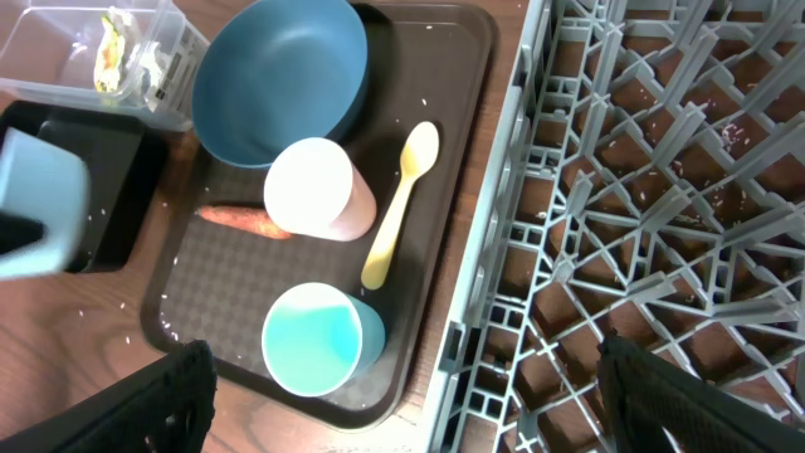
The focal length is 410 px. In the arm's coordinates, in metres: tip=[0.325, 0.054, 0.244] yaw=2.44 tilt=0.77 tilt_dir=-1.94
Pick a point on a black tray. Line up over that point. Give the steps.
Black tray: pixel (228, 269)
Where the gripper would land: (492, 355)
Offset right in the image ≈ -0.262 m
Offset up in the image ≈ 0.079 m
Image right, in the arm's axes = (cos(yaw), sin(yaw)) = (cos(2.44), sin(2.44)) = (-0.764, 0.645)
Image up, in the arm's axes = (-sin(yaw), cos(yaw)) = (-0.645, -0.764)
Move = offset right × image right + offset up × image up = -0.262 × (-0.764, 0.645) + 0.079 × (-0.645, -0.764) = (0.149, -0.229) m
Goal = tip + move = (0.325, 0.054) + (0.149, -0.229) = (0.474, -0.175) m
Distance to move = √(0.149² + (-0.229)²) = 0.273 m
Lined up already (within 0.02 m)? 0.273 ≥ 0.02, so no
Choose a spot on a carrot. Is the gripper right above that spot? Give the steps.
Carrot: pixel (249, 219)
Where the gripper would land: (492, 355)
Offset right in the image ≈ -0.223 m
Offset up in the image ≈ 0.123 m
Image right, in the arm's axes = (cos(yaw), sin(yaw)) = (cos(2.44), sin(2.44)) = (-0.764, 0.645)
Image up, in the arm's axes = (-sin(yaw), cos(yaw)) = (-0.645, -0.764)
Move = offset right × image right + offset up × image up = -0.223 × (-0.764, 0.645) + 0.123 × (-0.645, -0.764) = (0.091, -0.238) m
Goal = tip + move = (0.325, 0.054) + (0.091, -0.238) = (0.416, -0.184) m
Distance to move = √(0.091² + (-0.238)²) = 0.255 m
Lined up (within 0.02 m)? 0.255 ≥ 0.02, so no
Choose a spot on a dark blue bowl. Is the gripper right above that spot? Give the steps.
Dark blue bowl: pixel (281, 79)
Where the gripper would land: (492, 355)
Offset right in the image ≈ -0.217 m
Offset up in the image ≈ 0.292 m
Image right, in the arm's axes = (cos(yaw), sin(yaw)) = (cos(2.44), sin(2.44)) = (-0.764, 0.645)
Image up, in the arm's axes = (-sin(yaw), cos(yaw)) = (-0.645, -0.764)
Move = offset right × image right + offset up × image up = -0.217 × (-0.764, 0.645) + 0.292 × (-0.645, -0.764) = (-0.023, -0.363) m
Goal = tip + move = (0.325, 0.054) + (-0.023, -0.363) = (0.302, -0.309) m
Distance to move = √((-0.023)² + (-0.363)²) = 0.364 m
Lined up (within 0.02 m)? 0.364 ≥ 0.02, so no
